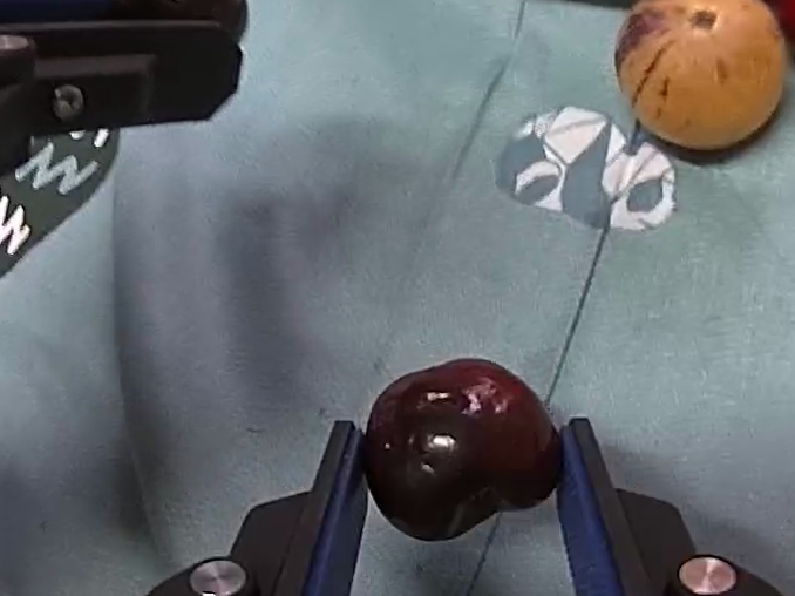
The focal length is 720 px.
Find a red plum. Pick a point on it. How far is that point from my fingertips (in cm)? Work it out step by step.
Where the fingertips would meet: pixel (471, 459), depth ~ 12.9 cm
Red plum: pixel (459, 447), depth ~ 11.0 cm
Forward = object depth - fingertip depth = 11.0 - 12.9 = -1.9 cm
Right of the fingertips ~ -0.2 cm
Down from the fingertips ~ -0.7 cm
Distance = sqrt(forward**2 + right**2 + down**2) = sqrt((-1.9)**2 + (-0.2)**2 + (-0.7)**2) = 2.0 cm
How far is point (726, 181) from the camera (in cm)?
16.6
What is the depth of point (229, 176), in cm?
21.0
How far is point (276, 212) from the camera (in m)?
0.20
